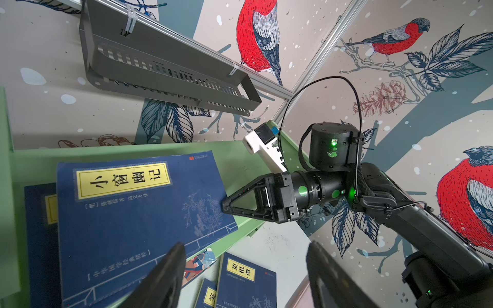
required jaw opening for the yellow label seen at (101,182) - 1.2 inches
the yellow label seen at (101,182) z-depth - 7.9 inches
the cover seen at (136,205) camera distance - 8.1 inches
